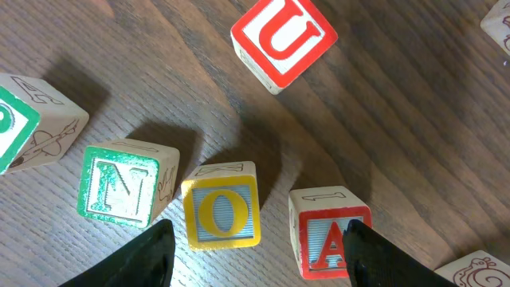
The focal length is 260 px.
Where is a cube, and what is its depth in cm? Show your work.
Pixel: (130, 166)
Edges: (82, 175), (174, 189)
Apparent size = sqrt((174 - 82)^2 + (189 - 175)^2) = 93 px
Actual size ≈ 3.8 cm
Depth = focal length * actual size / apparent size = 260 * 3.8 / 93 = 10.6 cm
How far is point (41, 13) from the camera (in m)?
0.121
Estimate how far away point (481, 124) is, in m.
0.132
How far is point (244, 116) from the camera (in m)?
0.128
